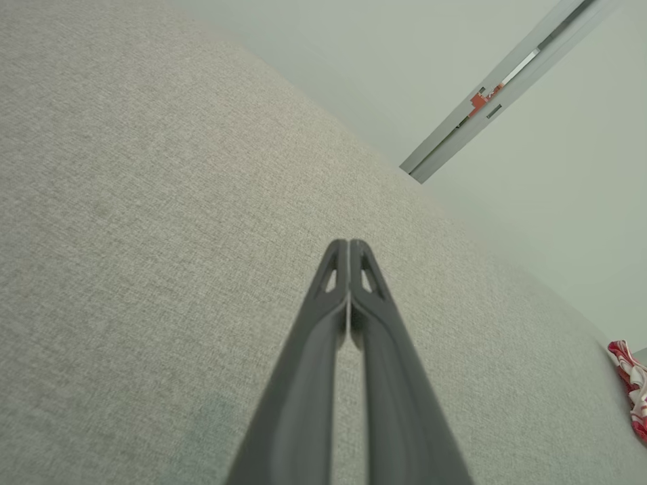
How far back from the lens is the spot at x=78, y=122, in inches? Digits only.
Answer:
7.8
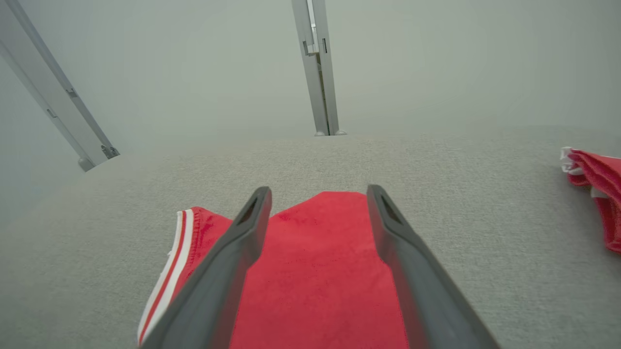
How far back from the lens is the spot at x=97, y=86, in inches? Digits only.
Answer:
35.3
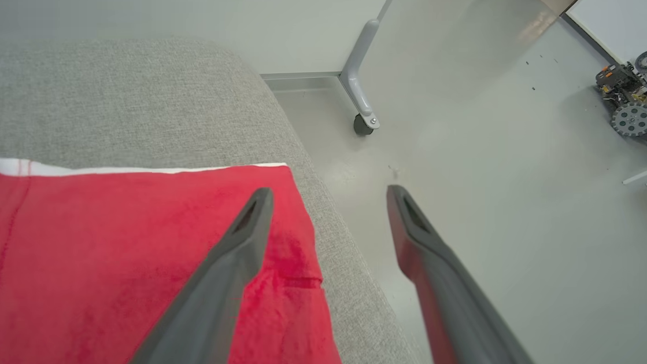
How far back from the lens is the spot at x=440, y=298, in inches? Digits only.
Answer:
2.7
